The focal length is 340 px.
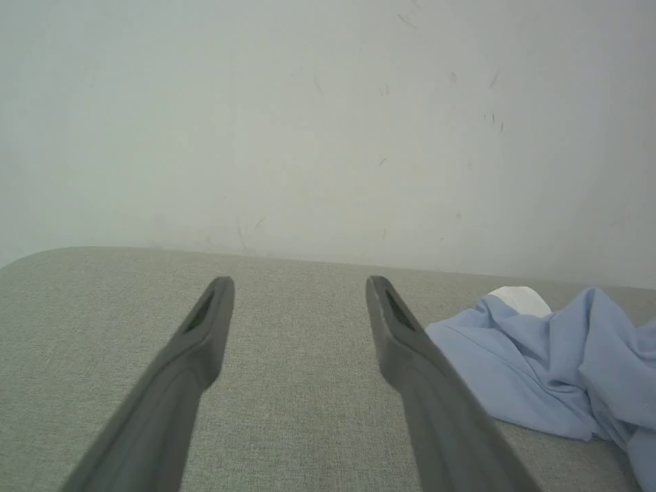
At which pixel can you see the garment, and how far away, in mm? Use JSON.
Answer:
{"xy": [594, 362], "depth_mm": 225}

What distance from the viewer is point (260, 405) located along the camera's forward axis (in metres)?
0.241

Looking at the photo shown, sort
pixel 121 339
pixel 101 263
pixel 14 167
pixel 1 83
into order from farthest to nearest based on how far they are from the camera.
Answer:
pixel 14 167
pixel 1 83
pixel 101 263
pixel 121 339

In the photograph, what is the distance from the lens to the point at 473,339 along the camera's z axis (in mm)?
309

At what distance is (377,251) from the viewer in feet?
2.136

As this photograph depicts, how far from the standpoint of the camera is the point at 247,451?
21.1 centimetres

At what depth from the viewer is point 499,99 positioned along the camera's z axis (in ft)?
1.737

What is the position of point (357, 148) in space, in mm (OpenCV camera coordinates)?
(48, -160, 558)

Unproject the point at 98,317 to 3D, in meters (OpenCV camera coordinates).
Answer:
(-0.221, 0.069, 0.313)

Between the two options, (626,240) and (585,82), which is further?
(626,240)

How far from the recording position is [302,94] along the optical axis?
0.515m

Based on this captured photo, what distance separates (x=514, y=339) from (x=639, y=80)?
1.724 feet

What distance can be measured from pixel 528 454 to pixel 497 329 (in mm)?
107

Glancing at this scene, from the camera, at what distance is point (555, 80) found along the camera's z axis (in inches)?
20.44

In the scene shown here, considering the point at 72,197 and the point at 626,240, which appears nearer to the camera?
the point at 72,197

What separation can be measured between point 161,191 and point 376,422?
0.522 m

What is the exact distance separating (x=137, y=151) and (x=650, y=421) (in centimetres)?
66.8

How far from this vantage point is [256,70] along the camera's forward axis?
0.497 meters
